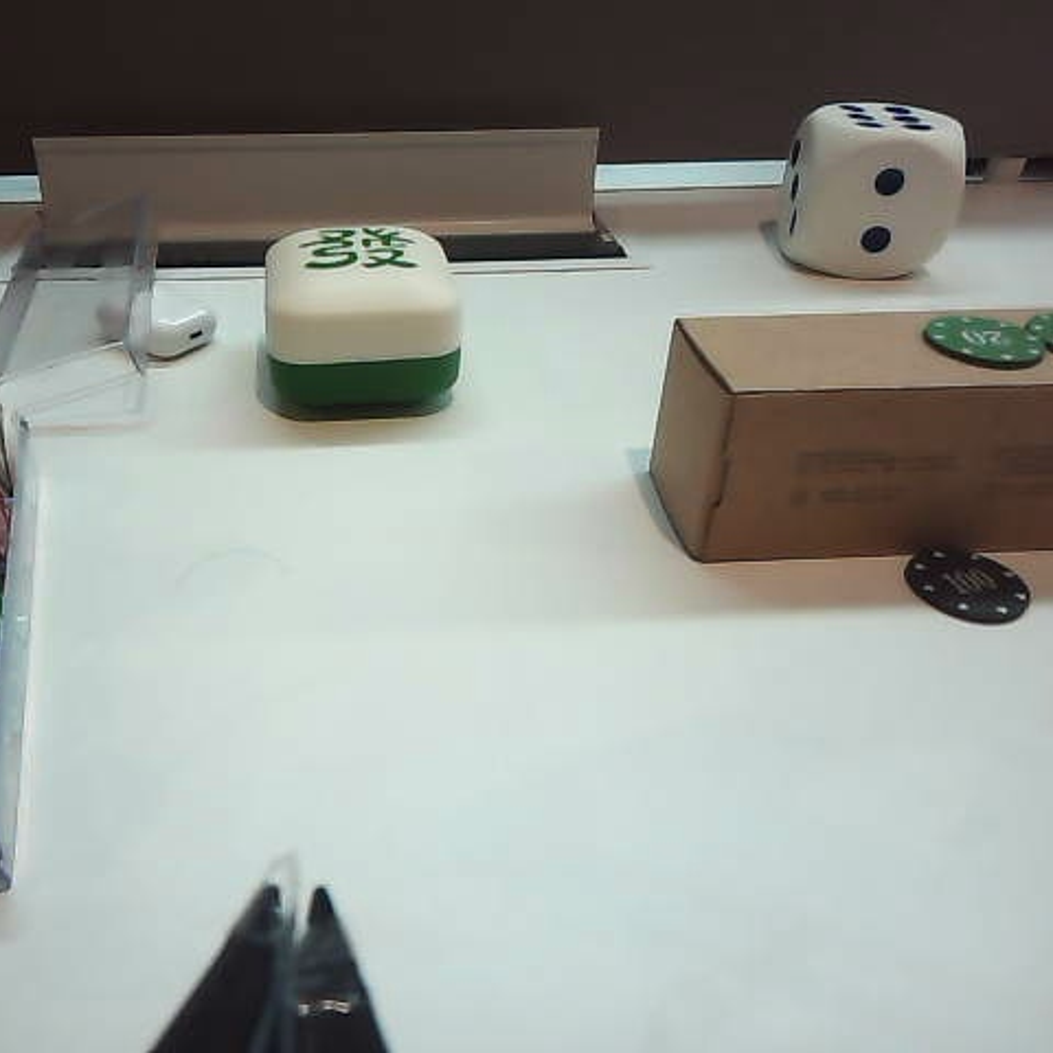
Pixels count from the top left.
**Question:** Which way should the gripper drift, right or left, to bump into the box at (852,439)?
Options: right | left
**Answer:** right

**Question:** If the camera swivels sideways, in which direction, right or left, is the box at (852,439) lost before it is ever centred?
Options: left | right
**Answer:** left

